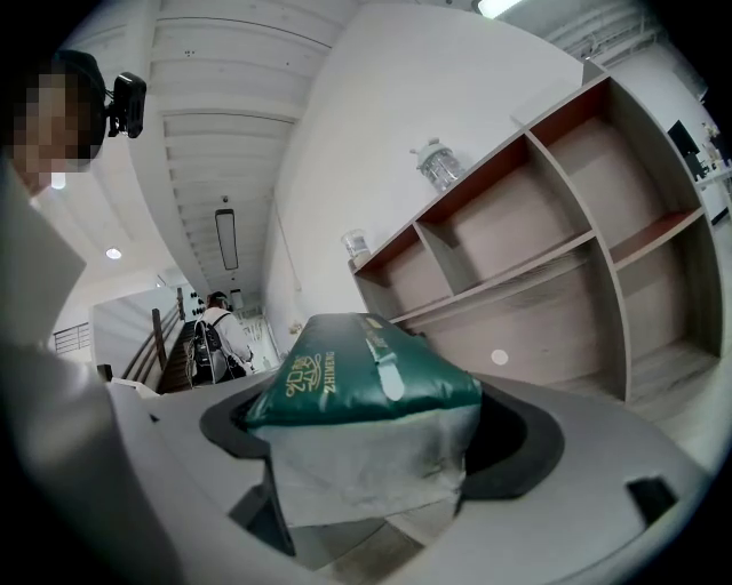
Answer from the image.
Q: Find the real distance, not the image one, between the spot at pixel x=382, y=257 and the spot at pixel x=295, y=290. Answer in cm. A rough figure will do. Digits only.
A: 134
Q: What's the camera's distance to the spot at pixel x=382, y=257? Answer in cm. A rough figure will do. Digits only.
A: 58
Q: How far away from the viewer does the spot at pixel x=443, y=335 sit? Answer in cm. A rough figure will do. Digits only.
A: 55
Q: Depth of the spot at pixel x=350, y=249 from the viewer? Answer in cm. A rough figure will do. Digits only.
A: 60
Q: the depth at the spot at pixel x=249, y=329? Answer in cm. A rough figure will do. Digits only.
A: 447
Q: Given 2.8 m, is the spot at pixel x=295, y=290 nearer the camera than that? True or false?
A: true
